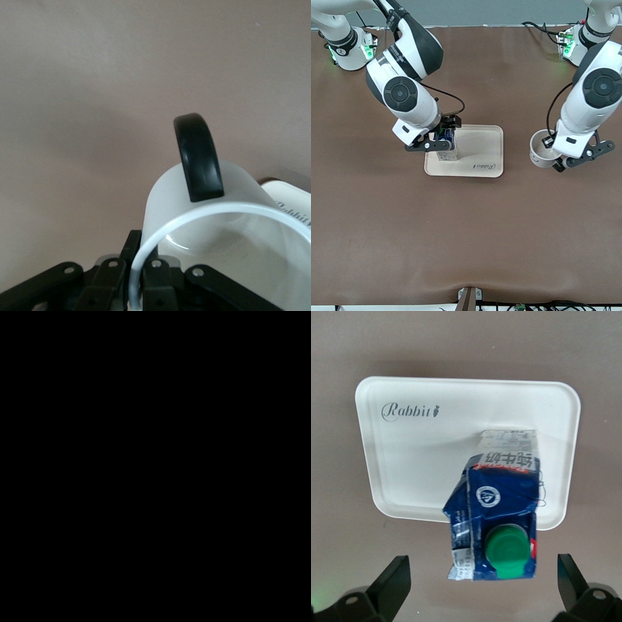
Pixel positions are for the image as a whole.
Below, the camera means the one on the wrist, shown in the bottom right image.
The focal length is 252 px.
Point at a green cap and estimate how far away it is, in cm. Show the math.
Position in the image: (508, 553)
Edges: (507, 524), (507, 579)
Apparent size = 579 - 524 = 55 px
True size ≈ 3.9 cm
Distance from the camera = focal length * true size / apparent size = 252 * 3.9 / 55 = 17.9 cm
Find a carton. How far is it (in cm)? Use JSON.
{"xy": [499, 518], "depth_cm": 17.3}
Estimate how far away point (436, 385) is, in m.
0.335
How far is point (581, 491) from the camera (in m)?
0.373
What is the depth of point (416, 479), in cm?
39.0
